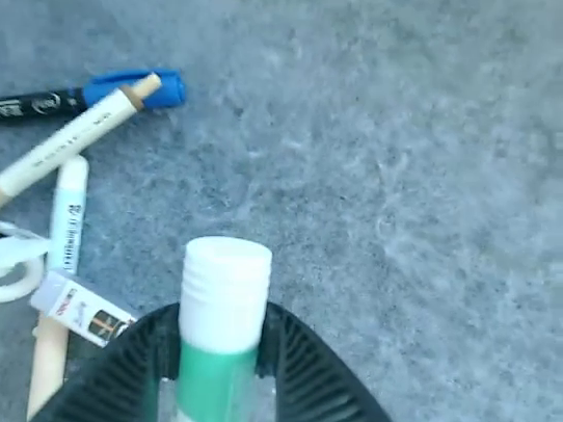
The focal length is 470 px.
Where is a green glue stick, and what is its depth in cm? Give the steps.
Location: (222, 291)
Edges: (179, 355), (255, 363)
Span in pixels = √((255 − 179)² + (363 − 355)²) = 76 px
True span ≈ 1.9 cm
Distance = focal length × true span ÷ span in pixels = 470 × 1.9 ÷ 76 = 11.8 cm
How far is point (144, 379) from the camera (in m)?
0.10
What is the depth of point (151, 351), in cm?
10.8
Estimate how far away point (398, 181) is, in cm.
18.8
